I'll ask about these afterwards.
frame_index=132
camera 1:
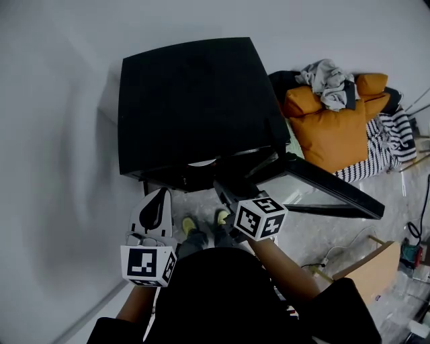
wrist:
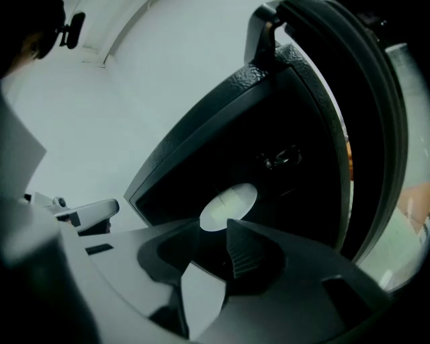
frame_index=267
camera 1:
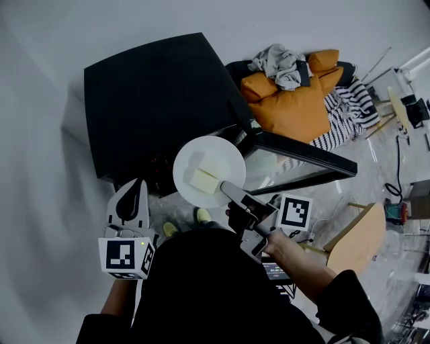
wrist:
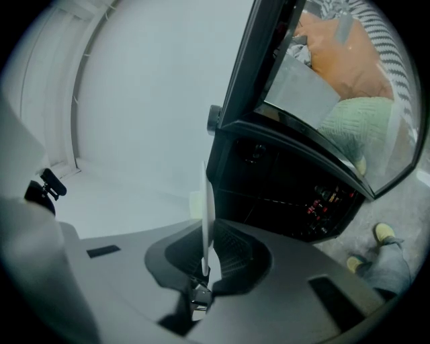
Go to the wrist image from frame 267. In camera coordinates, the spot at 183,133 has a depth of 61.4 cm.
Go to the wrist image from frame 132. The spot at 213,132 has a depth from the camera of 9.6 cm.
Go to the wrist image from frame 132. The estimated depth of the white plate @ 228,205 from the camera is 19.2 cm.
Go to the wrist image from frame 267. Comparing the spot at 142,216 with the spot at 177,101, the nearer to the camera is the spot at 177,101.
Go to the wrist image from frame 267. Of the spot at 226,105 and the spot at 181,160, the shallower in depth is the spot at 226,105.
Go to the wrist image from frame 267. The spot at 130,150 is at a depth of 66.4 cm.
